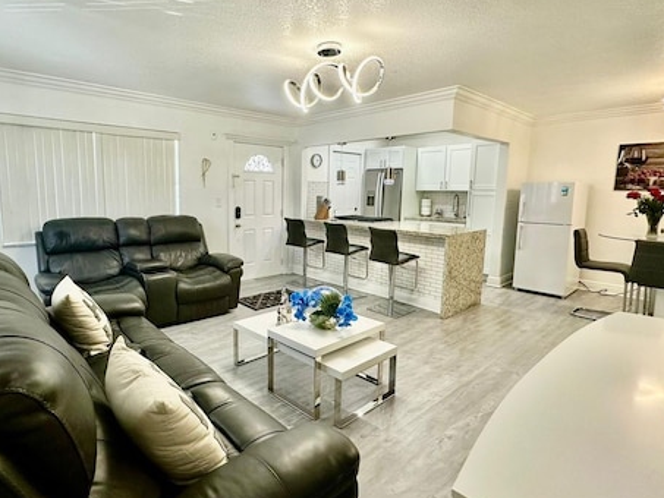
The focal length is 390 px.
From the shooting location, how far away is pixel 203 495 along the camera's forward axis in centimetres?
93

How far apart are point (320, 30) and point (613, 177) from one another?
15.7 feet

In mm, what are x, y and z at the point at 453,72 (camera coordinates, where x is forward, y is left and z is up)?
(3674, -1074, 1616)

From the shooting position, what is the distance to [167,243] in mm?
4245

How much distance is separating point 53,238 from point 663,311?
19.8 feet

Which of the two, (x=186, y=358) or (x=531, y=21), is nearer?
(x=186, y=358)

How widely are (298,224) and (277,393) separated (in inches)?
111

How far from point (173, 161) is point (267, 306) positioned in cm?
218

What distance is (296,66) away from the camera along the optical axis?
3372 millimetres

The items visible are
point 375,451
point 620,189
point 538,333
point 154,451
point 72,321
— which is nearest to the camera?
point 154,451

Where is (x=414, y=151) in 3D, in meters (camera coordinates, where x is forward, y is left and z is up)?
(7.08, -1.39, 1.73)

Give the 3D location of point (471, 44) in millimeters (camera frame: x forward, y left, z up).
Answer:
(3002, -1004, 1522)

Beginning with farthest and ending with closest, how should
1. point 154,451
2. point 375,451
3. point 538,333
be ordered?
point 538,333 → point 375,451 → point 154,451

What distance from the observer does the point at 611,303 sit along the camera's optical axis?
17.3 feet

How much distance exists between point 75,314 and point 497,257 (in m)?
5.46

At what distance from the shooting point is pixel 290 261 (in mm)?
6155

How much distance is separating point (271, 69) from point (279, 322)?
2287 mm

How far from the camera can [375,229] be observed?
168 inches

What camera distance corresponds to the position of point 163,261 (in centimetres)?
403

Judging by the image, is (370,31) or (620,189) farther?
(620,189)

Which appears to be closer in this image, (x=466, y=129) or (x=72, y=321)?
(x=72, y=321)

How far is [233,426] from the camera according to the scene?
4.68ft

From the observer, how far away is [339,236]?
4740 millimetres
